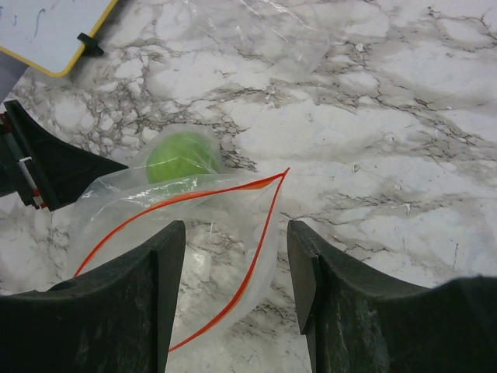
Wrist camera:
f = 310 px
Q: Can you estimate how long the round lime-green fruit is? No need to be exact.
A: approx. 69 mm
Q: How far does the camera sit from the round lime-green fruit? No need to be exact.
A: approx. 301 mm
